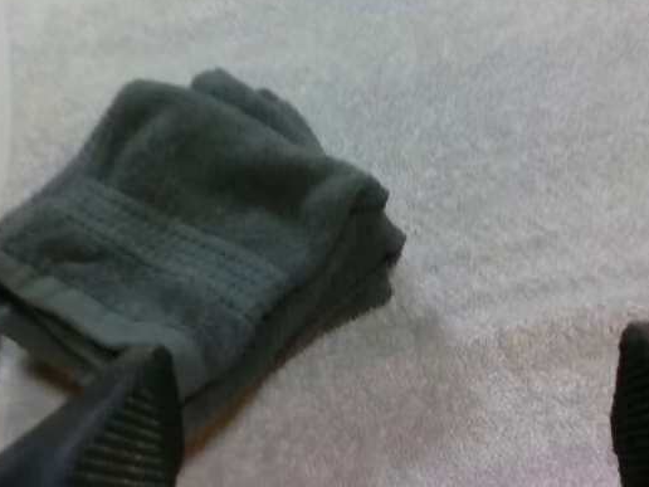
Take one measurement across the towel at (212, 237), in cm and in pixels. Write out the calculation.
Real size ≈ 16.6 cm
Opposite edges: (78, 378), (312, 134)
Size in pixels = √((312 - 78)² + (378 - 134)²) = 338 px
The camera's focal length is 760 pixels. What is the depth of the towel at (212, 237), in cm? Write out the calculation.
Distance = focal length × real size / size in pixels = 760 × 16.6 / 338 = 37.3 cm
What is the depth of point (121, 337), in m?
0.312
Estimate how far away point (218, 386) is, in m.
0.329
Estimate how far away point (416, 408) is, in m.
0.336
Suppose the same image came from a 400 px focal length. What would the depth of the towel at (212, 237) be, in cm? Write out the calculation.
Distance = focal length × real size / size in pixels = 400 × 16.6 / 338 = 19.6 cm
